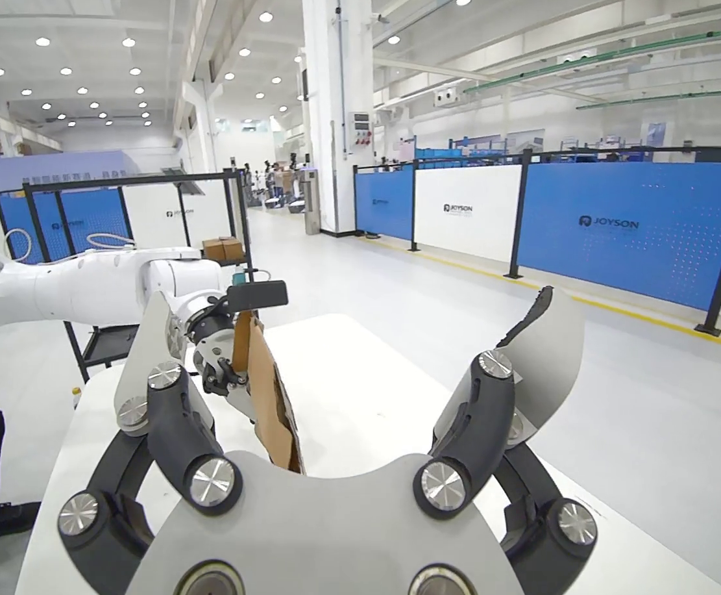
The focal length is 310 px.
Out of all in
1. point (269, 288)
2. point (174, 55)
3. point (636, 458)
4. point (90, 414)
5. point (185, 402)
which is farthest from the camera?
point (174, 55)

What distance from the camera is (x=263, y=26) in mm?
3995

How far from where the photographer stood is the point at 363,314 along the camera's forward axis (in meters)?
2.291

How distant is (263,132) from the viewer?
460.8 centimetres

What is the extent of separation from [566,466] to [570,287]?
1.818m

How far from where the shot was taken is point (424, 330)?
2.076 m

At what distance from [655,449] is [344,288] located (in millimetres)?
2137

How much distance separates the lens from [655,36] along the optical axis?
3112 millimetres

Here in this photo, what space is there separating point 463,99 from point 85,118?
5990 mm

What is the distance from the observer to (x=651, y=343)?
1889mm

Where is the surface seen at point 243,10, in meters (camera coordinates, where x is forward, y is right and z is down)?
(3.586, -1.532, -3.718)

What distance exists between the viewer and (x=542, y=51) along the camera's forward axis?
391.0cm

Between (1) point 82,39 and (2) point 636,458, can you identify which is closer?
(2) point 636,458

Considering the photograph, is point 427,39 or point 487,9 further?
point 427,39

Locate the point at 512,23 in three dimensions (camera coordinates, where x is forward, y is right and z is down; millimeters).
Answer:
(3819, 2016, -3620)

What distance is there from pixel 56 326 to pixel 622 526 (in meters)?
3.246

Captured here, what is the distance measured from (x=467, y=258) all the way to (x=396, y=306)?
1359 millimetres

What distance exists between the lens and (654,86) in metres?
3.147

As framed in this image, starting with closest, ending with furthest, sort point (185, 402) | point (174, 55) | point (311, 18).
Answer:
point (185, 402), point (311, 18), point (174, 55)

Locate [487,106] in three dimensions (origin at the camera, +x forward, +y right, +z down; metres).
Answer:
(4.479, 1.854, -2.822)

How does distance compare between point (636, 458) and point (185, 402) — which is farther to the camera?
point (636, 458)

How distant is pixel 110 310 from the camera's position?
40.6 centimetres

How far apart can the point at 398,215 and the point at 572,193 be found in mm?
1787
